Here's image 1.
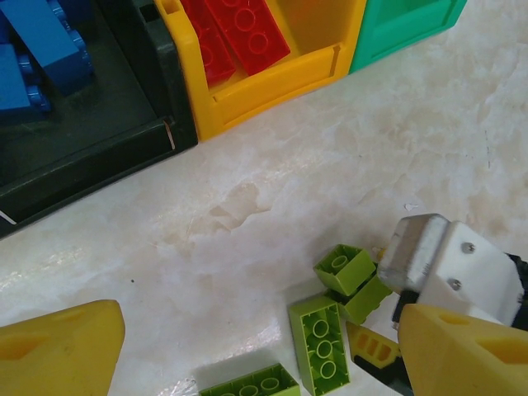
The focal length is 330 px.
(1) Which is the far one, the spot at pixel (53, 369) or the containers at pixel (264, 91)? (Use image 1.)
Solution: the containers at pixel (264, 91)
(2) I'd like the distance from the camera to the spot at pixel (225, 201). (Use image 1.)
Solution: approximately 23.3 centimeters
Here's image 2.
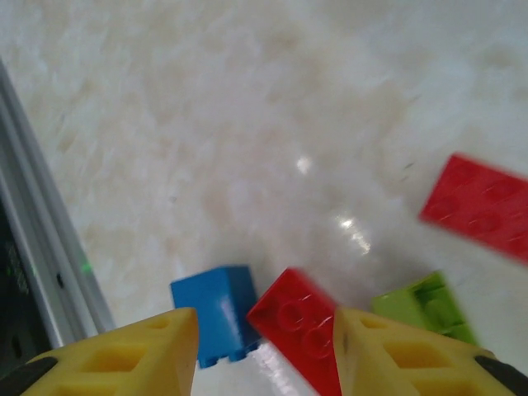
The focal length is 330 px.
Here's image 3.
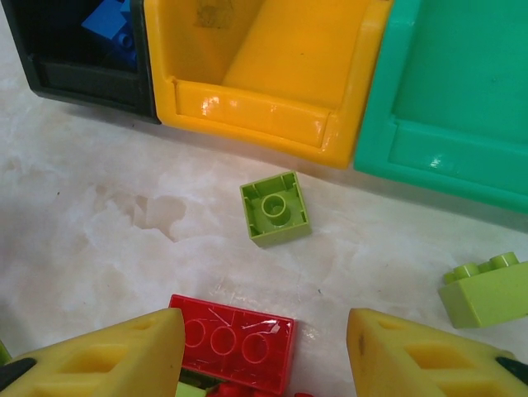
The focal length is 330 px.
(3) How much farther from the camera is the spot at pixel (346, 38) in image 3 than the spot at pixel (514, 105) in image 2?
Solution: 7.4 centimeters
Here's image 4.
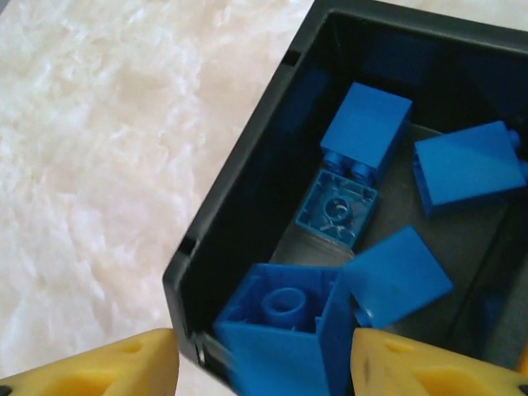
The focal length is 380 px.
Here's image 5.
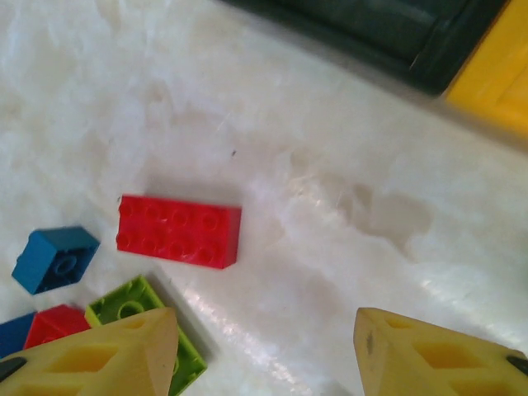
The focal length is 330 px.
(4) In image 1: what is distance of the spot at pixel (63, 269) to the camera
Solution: approximately 19.7 centimeters
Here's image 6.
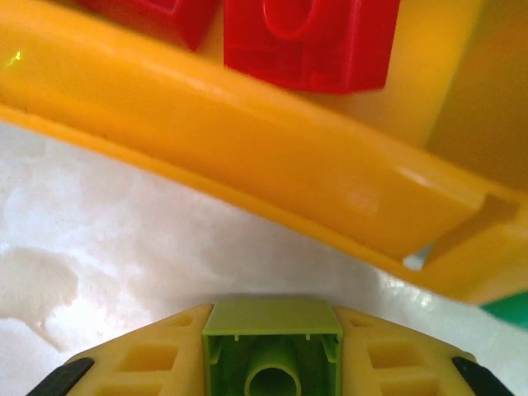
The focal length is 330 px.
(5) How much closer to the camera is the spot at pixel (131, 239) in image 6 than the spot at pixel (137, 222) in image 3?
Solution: 11.8 centimeters
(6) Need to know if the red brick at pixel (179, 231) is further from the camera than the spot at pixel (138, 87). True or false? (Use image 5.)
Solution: false
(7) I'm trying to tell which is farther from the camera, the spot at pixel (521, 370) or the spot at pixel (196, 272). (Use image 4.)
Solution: the spot at pixel (196, 272)
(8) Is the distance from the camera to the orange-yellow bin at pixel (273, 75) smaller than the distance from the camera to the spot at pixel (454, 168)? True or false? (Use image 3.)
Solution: false
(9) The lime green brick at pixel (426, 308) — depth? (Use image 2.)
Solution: approximately 13.3 centimeters
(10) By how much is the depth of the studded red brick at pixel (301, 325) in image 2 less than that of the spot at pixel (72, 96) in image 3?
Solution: 7.9 centimeters
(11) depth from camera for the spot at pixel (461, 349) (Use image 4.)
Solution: approximately 14.1 centimeters
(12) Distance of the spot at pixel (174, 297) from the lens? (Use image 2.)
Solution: approximately 16.0 centimeters
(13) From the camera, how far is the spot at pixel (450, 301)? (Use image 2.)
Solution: approximately 13.6 centimeters
